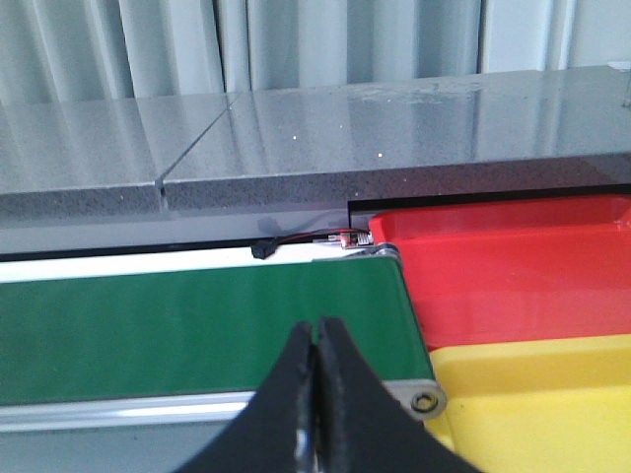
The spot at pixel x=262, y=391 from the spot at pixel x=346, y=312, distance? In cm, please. 27.0 cm.
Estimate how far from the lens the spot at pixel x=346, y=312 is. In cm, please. 34.9 cm.
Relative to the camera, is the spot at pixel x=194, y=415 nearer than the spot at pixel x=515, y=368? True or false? True.
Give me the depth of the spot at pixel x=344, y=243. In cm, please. 58.1 cm.
